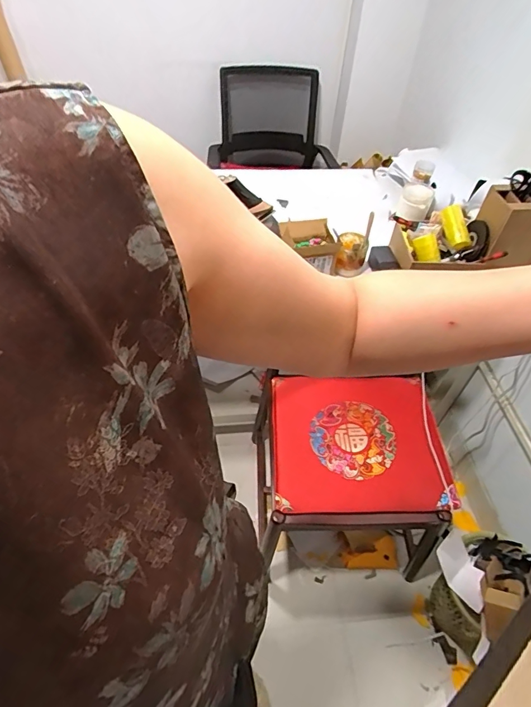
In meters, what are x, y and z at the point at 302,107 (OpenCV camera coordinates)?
(0.177, -1.174, 2.008)

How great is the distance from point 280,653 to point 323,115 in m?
2.172

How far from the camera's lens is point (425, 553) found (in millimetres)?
1227

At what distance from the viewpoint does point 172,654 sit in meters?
0.208

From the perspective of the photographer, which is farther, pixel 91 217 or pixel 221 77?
pixel 221 77

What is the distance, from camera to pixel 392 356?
345 millimetres

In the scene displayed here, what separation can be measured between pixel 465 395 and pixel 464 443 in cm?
17.3

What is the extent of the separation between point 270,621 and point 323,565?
0.226 metres

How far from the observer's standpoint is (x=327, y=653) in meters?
1.177

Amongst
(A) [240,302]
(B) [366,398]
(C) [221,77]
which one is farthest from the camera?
(C) [221,77]

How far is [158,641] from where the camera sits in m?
0.198

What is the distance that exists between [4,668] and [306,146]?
7.340ft

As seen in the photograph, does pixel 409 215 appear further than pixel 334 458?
Yes

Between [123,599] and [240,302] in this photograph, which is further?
[240,302]

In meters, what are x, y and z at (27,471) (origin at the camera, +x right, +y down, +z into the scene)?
(-0.088, 0.044, 0.156)

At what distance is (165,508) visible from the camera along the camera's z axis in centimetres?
20.0

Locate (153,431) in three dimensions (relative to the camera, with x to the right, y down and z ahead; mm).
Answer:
(-51, 36, 193)

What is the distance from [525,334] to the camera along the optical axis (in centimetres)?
28.8

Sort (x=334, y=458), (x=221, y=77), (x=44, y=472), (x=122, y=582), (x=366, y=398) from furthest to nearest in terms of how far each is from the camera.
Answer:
1. (x=221, y=77)
2. (x=366, y=398)
3. (x=334, y=458)
4. (x=122, y=582)
5. (x=44, y=472)

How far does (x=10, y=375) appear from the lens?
0.154 meters

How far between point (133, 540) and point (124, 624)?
0.036 m

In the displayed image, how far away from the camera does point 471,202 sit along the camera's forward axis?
3.713 ft

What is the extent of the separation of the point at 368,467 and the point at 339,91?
185.6 cm
